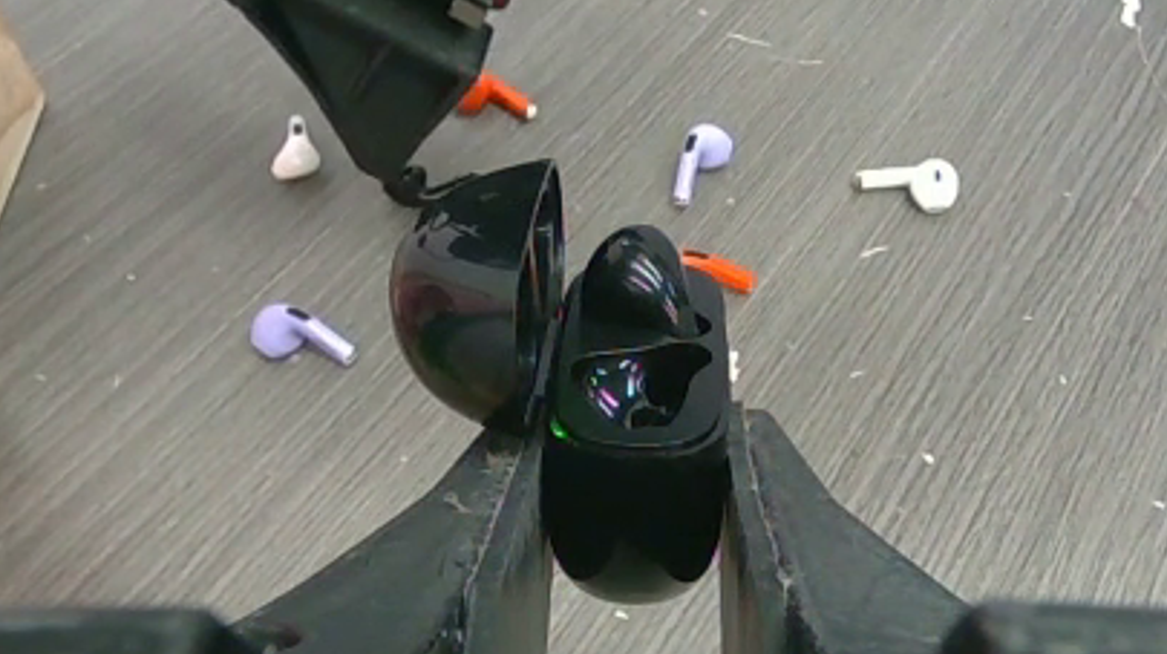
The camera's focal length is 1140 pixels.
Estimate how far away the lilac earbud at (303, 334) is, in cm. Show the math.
True span ≈ 2.8 cm
Endpoints: (251, 330), (343, 337)
Apparent span = √((343 - 251)² + (337 - 330)²) = 92 px
Distance from the camera = focal length × true span / apparent span = 1140 × 2.8 / 92 = 34.7 cm
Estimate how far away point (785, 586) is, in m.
0.086
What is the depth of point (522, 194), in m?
0.131
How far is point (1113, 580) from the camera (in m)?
0.286
